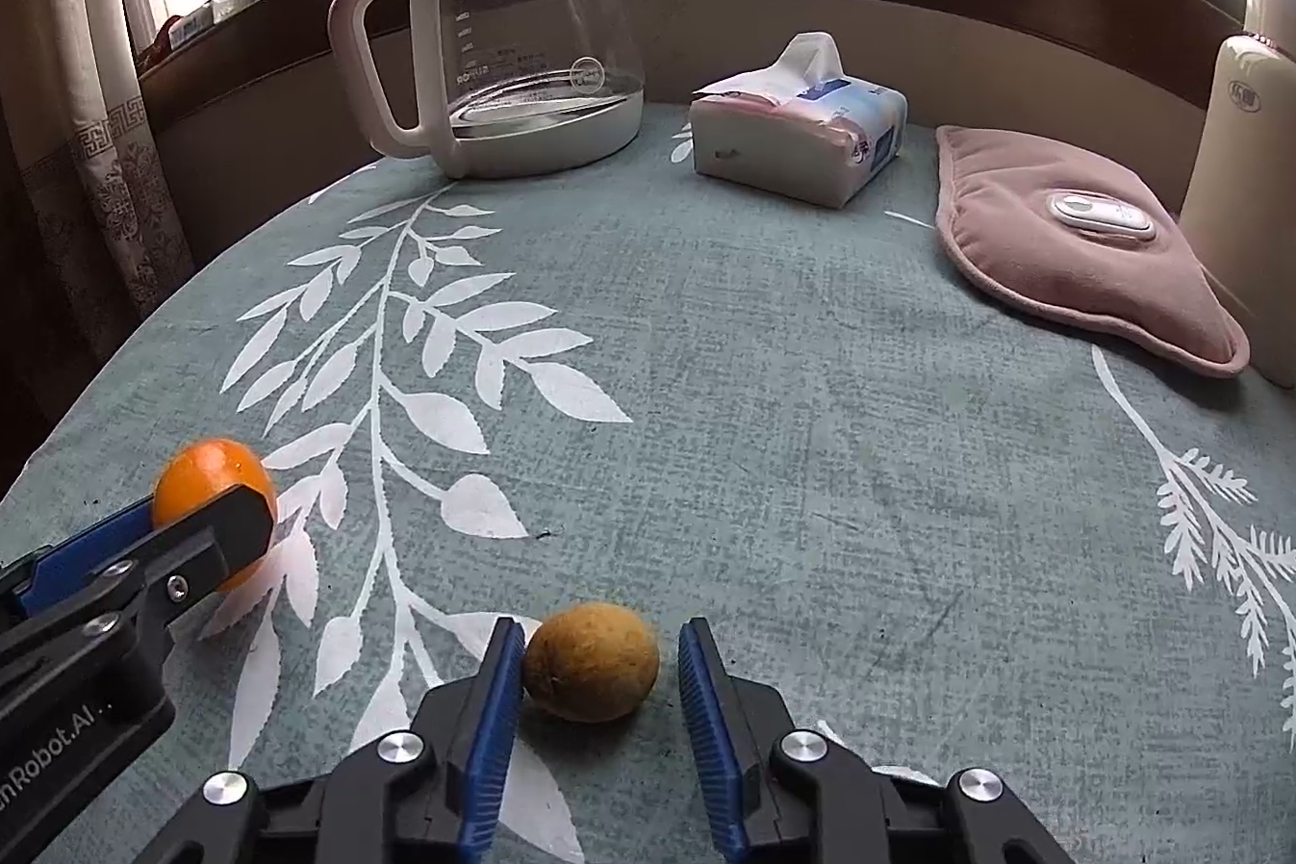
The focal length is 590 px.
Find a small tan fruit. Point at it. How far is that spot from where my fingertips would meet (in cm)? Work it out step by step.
Where the fingertips would meet: pixel (601, 652), depth: about 12.9 cm
Small tan fruit: pixel (590, 664), depth: about 10.8 cm
Forward = object depth - fingertip depth = 10.8 - 12.9 = -2.1 cm
Right of the fingertips: about -0.2 cm
Down from the fingertips: about -0.4 cm
Total distance = sqrt(forward^2 + right^2 + down^2) = sqrt((-2.1)^2 + (-0.2)^2 + (-0.4)^2) = 2.1 cm
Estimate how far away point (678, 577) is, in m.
0.139
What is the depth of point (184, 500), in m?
0.122
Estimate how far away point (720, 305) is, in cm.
20.3
